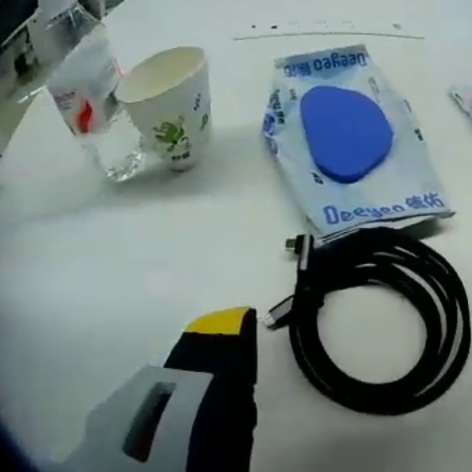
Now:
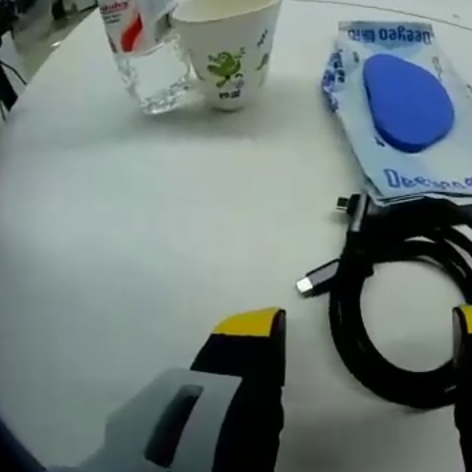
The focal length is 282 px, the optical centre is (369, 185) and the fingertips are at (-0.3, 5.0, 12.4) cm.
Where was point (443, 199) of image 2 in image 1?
[381, 227]
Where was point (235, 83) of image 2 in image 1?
[183, 145]
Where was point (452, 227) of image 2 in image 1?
[397, 248]
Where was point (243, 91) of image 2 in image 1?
[192, 151]
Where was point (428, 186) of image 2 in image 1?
[367, 215]
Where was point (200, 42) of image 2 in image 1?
[143, 117]
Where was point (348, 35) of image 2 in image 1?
[284, 72]
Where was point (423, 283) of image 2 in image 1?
[376, 304]
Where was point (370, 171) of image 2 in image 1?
[309, 211]
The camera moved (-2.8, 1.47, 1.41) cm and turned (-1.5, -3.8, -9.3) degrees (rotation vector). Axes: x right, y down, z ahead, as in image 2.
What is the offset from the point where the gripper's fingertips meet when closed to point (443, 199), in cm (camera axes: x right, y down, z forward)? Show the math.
In image 1: (381, 227)
Lens distortion: small
Without the rotation = (381, 227) rotated by (1.5, 3.8, 9.3) degrees = (393, 223)
Parallax in x = 393 - 443 = -50 px
Pixels from centre = 393 - 369 = 24 px
Depth = (focal length * move right - pixels from centre * move ahead) / parallax = (282 * (-2.8) - 24 * 1.41) / (-50) = (-789.6 - 33.84) / (-50) = -823.44 / (-50) = 16.5 cm
Right of the camera = (x - centre x) * depth / focal length = (443 - 369) * 16.5 / 282 = 4.3 cm
Down from the camera = (y - centre y) * depth / focal length = (199 - 185) * 16.5 / 282 = 0.8 cm
Offset = (right, down, depth) - fingertips = (4.3, 0.8, 16.5) - (-0.3, 5.0, 12.4) = (4.6, -4.2, 4.1) cm
Is that point where the fingertips would close? no
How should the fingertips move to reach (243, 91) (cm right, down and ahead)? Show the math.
In image 1: (192, 151)
Lens distortion: large, but it mostly cancels out here
Without the rotation = (192, 151) rotated by (1.5, 3.8, 9.3) degrees = (224, 119)
Parallax in y = 119 - 91 = 28 px
Pixels from centre = 119 - 185 = -66 px
Depth = (focal length * move down - pixels from centre * move ahead) / parallax = (282 * 1.47 - (-66) * 1.41) / 28 = (414.54 - (-93.06)) / 28 = 507.6 / 28 = 18.1 cm
Right of the camera ≈ -9.1 cm
Down from the camera ≈ -6.8 cm
Offset = (right, down, depth) - fingertips = (-9.1, -6.8, 18.1) - (-0.3, 5.0, 12.4) = (-8.8, -11.8, 5.7) cm
Is that point where the fingertips would close? no
